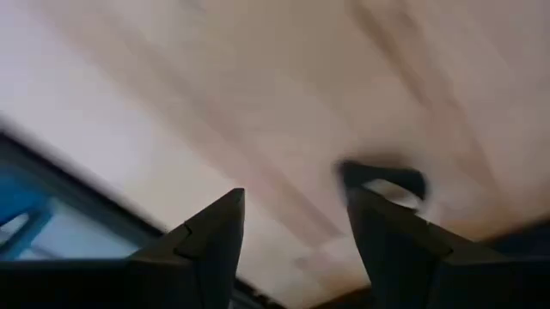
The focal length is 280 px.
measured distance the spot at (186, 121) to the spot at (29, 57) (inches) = 3.0
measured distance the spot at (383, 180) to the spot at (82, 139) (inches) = 6.7
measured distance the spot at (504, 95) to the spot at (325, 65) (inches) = 3.4
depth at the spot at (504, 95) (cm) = 13.0
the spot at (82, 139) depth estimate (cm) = 15.5
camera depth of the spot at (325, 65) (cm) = 12.6
